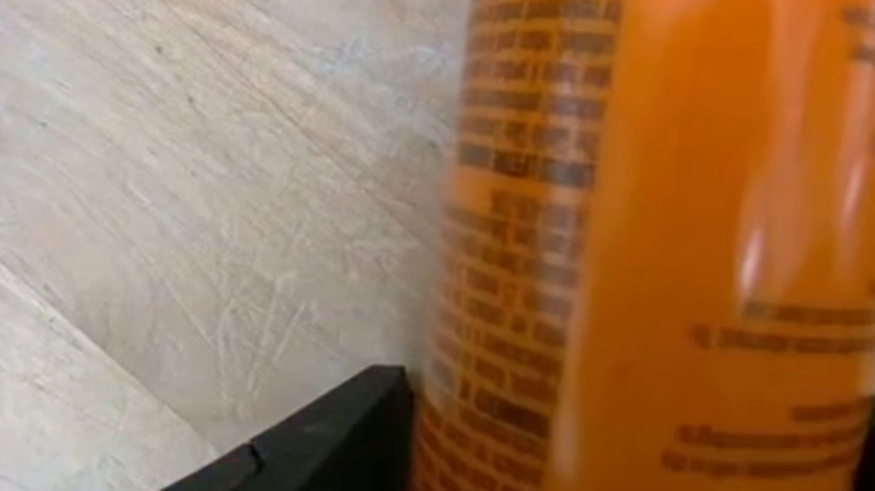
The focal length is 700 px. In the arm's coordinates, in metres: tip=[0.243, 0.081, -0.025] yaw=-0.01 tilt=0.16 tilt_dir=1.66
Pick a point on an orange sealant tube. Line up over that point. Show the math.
Orange sealant tube: at (695, 237)
Where the gripper would land: (592, 381)
Error right in the image ≈ 0.005 m
Error up in the image ≈ 0.029 m
Image right, in the arm's axes = (cos(yaw), sin(yaw)) = (cos(-0.01), sin(-0.01)) = (1.000, -0.010)
Image up, in the arm's axes = (-sin(yaw), cos(yaw)) = (0.010, 1.000)
Move = error right · image right + error up · image up = 0.005 · (1.000, -0.010) + 0.029 · (0.010, 1.000) = (0.005, 0.029) m
Target = tip + move = (0.243, 0.081) + (0.005, 0.029) = (0.248, 0.110) m
Length of the move = √(0.005² + 0.029²) = 0.029 m
Lined up to begin with (within 0.02 m)? 0.029 ≥ 0.02, so no
